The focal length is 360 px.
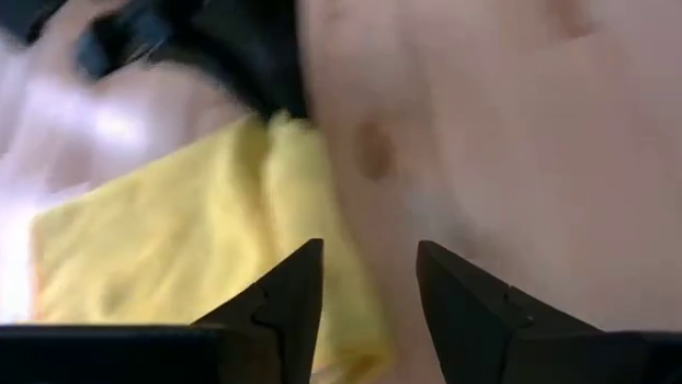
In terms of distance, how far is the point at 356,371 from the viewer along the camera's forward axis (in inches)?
5.57

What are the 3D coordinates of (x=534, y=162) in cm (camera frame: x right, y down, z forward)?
(8.3, -1.2, 15.1)

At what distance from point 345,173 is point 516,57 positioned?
0.10 metres

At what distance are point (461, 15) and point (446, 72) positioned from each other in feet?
0.12

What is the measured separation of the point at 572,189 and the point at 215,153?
7.15 inches

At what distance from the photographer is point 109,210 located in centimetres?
21.7

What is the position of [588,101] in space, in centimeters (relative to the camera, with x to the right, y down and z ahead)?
(10.8, -4.0, 15.3)

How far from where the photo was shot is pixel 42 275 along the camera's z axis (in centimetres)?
21.4

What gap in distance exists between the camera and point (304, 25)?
22.6cm

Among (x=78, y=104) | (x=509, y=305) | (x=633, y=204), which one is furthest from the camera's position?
(x=78, y=104)

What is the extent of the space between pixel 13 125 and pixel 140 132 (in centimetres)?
14.0

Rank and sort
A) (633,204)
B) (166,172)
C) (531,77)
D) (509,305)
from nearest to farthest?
(509,305), (633,204), (531,77), (166,172)

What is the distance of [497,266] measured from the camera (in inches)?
5.52

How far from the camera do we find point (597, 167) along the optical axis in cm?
14.2

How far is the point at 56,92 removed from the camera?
0.28 m

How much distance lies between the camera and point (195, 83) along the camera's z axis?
23.7cm

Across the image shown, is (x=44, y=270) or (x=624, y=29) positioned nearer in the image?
(x=624, y=29)

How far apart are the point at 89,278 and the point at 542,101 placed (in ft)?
0.84

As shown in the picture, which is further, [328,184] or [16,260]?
[16,260]

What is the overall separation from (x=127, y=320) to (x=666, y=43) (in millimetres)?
286

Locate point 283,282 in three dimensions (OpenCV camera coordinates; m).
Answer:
(-0.012, 0.019, 0.075)

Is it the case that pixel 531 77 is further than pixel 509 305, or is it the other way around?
pixel 531 77

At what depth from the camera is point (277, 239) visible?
17.3 cm
